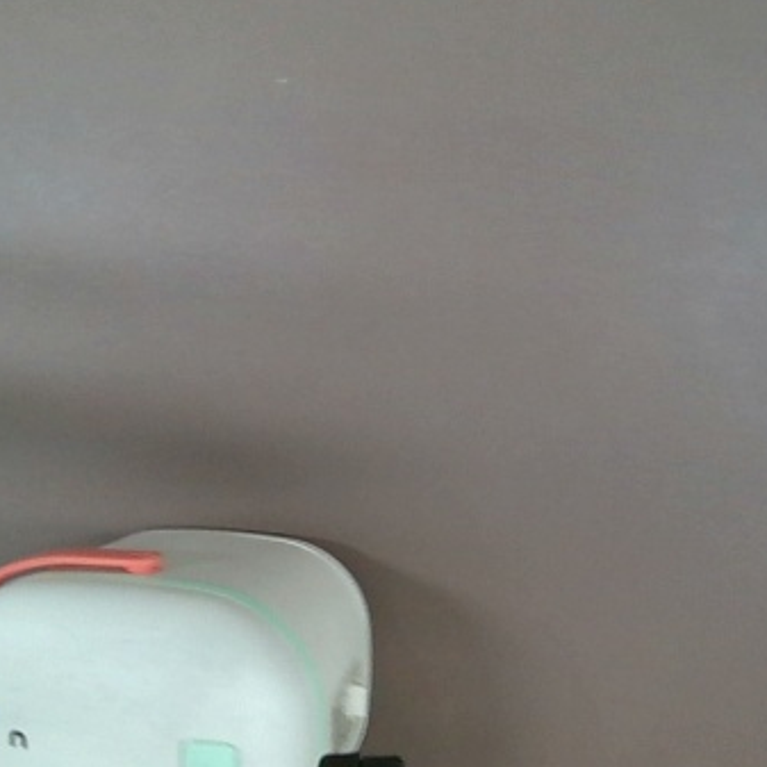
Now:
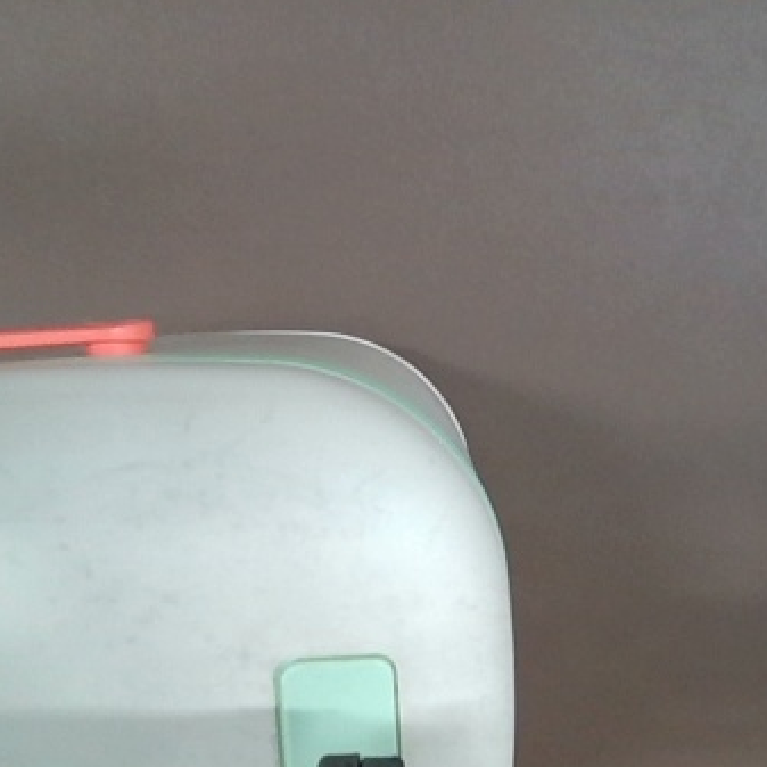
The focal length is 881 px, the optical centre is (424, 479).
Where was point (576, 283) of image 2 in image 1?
[453, 515]
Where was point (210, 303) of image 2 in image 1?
[228, 505]
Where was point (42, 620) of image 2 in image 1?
[81, 705]
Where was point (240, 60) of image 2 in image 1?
[257, 366]
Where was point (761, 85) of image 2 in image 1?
[574, 404]
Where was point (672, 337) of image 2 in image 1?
[514, 555]
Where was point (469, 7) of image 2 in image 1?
[394, 346]
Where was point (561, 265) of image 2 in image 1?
[443, 503]
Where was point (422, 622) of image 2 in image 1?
[252, 731]
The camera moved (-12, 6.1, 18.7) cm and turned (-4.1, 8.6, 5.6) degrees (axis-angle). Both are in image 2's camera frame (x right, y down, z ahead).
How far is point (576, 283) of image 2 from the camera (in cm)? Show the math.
Match in image 1: (453, 515)
Lens distortion: small
Corrected for the turn = (453, 515) rotated by (4.1, -8.6, -5.6) degrees = (321, 455)
Shift in x = 321 - 576 = -255 px
Pixels from centre = 321 - 424 = -103 px
Depth = (focal length * move right - pixels from centre * move ahead) / shift = (881 * (-12) - (-103) * 18.7) / (-255) = (-10572 - (-1926.1)) / (-255) = -8645.9 / (-255) = 33.9 cm
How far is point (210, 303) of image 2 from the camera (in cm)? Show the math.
Match in image 1: (228, 505)
Lens distortion: small
Corrected for the turn = (228, 505) rotated by (4.1, -8.6, -5.6) degrees = (84, 468)
Shift in y = 468 - 303 = 165 px
Pixels from centre = 468 - 479 = -11 px
Depth = (focal length * move down - pixels from centre * move ahead) / shift = (881 * 6.1 - (-11) * 18.7) / 165 = (5374.1 - (-205.7)) / 165 = 5579.8 / 165 = 33.8 cm
